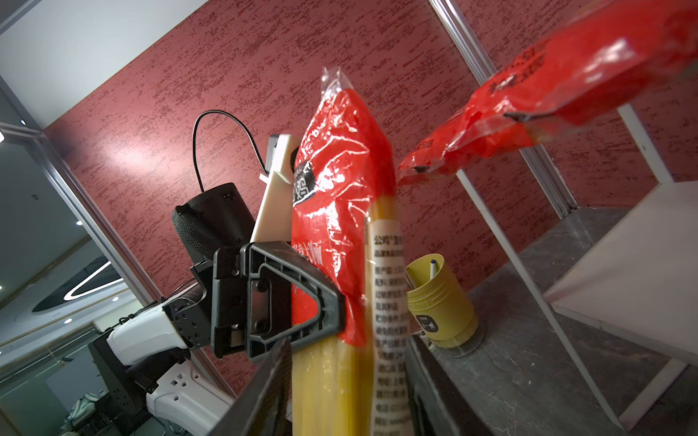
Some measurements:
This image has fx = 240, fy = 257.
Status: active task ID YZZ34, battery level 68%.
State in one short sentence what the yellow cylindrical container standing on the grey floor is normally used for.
It is normally used for holding things.

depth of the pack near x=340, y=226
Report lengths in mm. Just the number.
114

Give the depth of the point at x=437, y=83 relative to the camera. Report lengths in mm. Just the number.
643

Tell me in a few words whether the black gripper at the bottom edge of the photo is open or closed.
Partly open, around a package.

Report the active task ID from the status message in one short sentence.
The active task ID is YZZ34.

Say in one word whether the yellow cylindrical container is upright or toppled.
Upright.

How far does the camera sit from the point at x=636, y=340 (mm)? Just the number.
183

